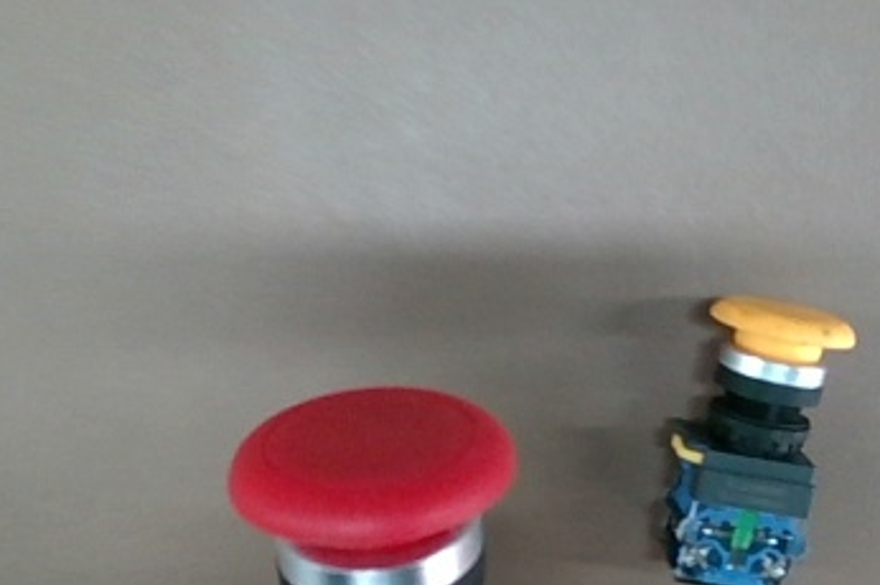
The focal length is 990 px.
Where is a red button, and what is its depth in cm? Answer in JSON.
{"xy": [370, 476], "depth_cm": 12.8}
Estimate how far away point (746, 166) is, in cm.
28.0
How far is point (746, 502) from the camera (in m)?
0.270
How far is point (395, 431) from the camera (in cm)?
13.9
